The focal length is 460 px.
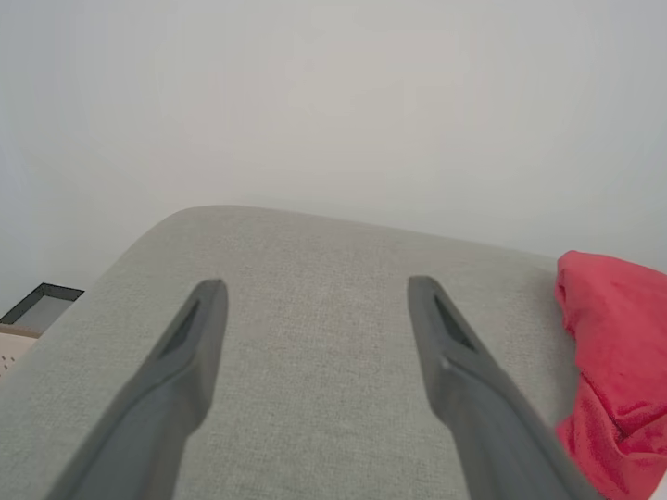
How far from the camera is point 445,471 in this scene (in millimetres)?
275

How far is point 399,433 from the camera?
0.291m

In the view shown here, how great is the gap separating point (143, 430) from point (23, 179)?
0.813 meters

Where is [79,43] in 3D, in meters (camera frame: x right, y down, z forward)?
(-0.330, -0.267, 0.560)

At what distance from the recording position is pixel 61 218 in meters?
0.727

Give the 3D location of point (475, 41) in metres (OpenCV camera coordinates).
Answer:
(0.171, -0.251, 0.529)

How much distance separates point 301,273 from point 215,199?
321 millimetres

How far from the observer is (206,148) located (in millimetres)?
632

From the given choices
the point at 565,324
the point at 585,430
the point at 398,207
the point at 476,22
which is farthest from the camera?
the point at 398,207

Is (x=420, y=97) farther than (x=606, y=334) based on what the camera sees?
Yes

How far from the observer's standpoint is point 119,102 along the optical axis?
1.977ft

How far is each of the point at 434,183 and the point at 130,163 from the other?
1.454ft

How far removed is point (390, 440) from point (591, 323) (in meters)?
0.165

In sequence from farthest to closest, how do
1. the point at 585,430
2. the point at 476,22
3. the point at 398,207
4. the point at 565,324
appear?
the point at 398,207
the point at 476,22
the point at 565,324
the point at 585,430

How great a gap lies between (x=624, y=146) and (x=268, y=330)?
536 millimetres

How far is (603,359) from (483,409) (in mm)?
279

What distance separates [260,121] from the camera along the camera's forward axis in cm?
60.5

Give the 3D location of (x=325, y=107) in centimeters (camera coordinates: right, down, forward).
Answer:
(-1.0, -18.8, 58.7)

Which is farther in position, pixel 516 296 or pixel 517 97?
pixel 517 97

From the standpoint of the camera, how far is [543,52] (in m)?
0.532

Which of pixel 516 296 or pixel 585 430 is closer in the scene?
pixel 585 430

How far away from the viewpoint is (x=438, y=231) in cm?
68.2

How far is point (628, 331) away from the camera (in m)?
0.306
